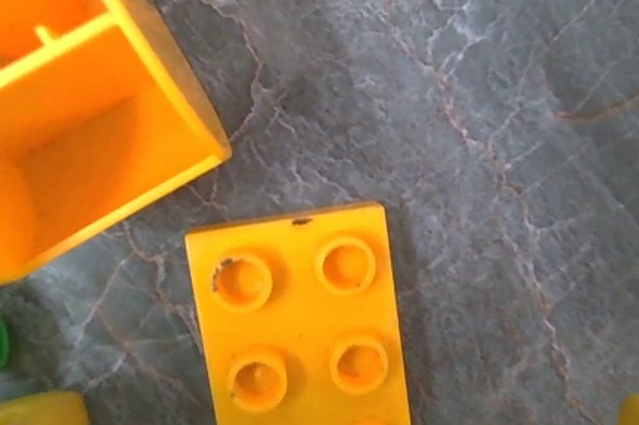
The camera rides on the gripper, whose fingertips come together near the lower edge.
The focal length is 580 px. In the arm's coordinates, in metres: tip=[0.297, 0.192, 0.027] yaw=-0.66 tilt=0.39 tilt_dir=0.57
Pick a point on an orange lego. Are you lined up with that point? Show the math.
Orange lego: pixel (294, 289)
Where the gripper would land: (353, 420)
Error right in the image ≈ -0.009 m
Error up in the image ≈ 0.022 m
Image right, in the arm's axes = (cos(yaw), sin(yaw)) = (cos(-0.66), sin(-0.66)) = (0.790, -0.613)
Image up, in the arm's axes = (-sin(yaw), cos(yaw)) = (0.613, 0.790)
Move = error right × image right + error up × image up = -0.009 × (0.790, -0.613) + 0.022 × (0.613, 0.790) = (0.006, 0.023) m
Target = tip + move = (0.297, 0.192) + (0.006, 0.023) = (0.303, 0.215) m
Distance to move = √(0.006² + 0.023²) = 0.024 m
Lined up (within 0.02 m)? 0.024 ≥ 0.02, so no
